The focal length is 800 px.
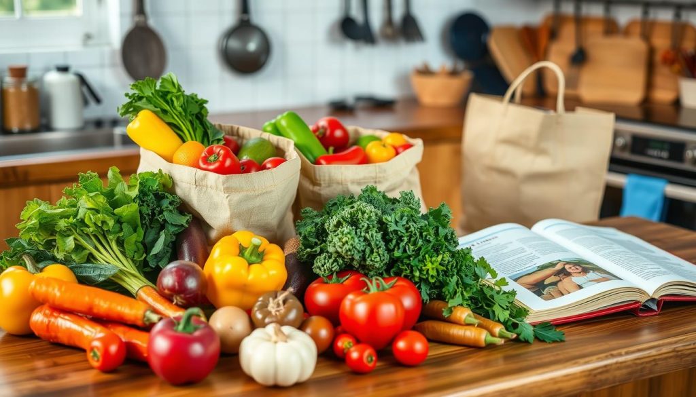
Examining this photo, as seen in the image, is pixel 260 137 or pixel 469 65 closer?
pixel 260 137

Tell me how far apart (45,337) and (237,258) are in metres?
0.33

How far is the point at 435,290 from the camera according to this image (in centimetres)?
131

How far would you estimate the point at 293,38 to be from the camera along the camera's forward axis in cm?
350

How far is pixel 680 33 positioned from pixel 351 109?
4.72 ft

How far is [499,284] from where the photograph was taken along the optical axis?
133 cm

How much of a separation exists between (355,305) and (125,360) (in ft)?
1.17

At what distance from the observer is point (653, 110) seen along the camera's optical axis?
3.23m

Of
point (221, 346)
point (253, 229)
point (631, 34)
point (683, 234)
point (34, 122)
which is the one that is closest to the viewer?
point (221, 346)

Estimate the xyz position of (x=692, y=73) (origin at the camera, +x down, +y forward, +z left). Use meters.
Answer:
(-0.51, 3.28, -1.41)

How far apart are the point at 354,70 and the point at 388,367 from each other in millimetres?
2638

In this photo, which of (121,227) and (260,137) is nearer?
(121,227)

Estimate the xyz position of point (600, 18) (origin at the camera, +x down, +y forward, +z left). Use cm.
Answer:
(-83, 371, -117)

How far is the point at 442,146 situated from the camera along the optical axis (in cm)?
314

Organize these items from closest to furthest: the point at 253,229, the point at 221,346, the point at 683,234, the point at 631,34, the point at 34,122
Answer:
the point at 221,346
the point at 253,229
the point at 683,234
the point at 34,122
the point at 631,34

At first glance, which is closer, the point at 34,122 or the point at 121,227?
the point at 121,227

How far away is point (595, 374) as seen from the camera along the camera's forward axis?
48.2 inches

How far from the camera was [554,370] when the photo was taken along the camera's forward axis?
1.19 meters

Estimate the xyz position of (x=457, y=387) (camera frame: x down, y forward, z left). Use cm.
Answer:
(26, 112, -15)

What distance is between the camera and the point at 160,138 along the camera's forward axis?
149 cm

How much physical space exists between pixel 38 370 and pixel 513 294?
0.74 meters

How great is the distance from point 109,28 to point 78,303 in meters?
2.20

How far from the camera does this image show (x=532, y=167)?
222cm
